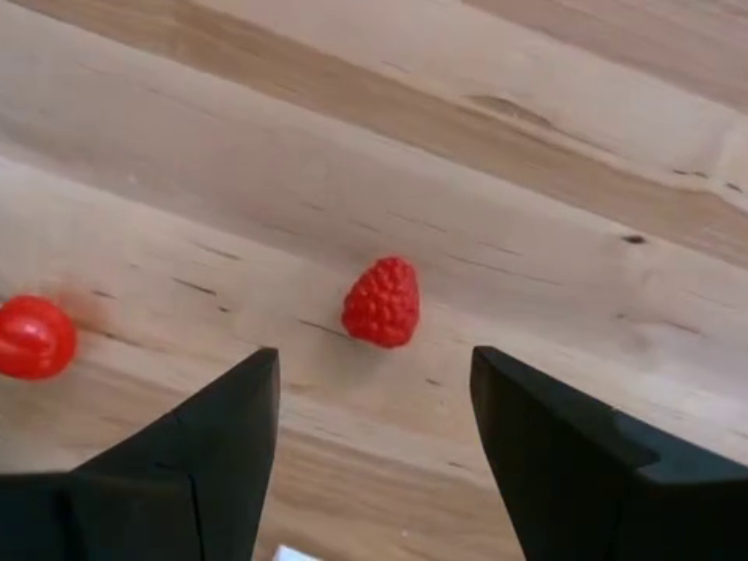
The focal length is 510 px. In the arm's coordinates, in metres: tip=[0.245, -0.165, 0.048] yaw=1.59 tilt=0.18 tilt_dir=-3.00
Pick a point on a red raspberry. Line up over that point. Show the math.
Red raspberry: pixel (381, 314)
Going straight down, the gripper lands at: (373, 321)
Gap right in the image ≈ 0.003 m
Gap up in the image ≈ 0.003 m
Image right, in the arm's axes = (cos(yaw), sin(yaw)) = (cos(1.59), sin(1.59)) = (-0.019, 1.000)
Image up, in the arm's axes = (-sin(yaw), cos(yaw)) = (-1.000, -0.019)
Move = gap right * image right + gap up * image up = 0.003 * (-0.019, 1.000) + 0.003 * (-1.000, -0.019) = (-0.003, 0.003) m
New position = tip + move = (0.245, -0.165) + (-0.003, 0.003) = (0.242, -0.162) m
Distance to move = sqrt((-0.003)^2 + 0.003^2) = 0.004 m
Lined up to begin with (within 0.02 m)? 0.004 < 0.02, so yes
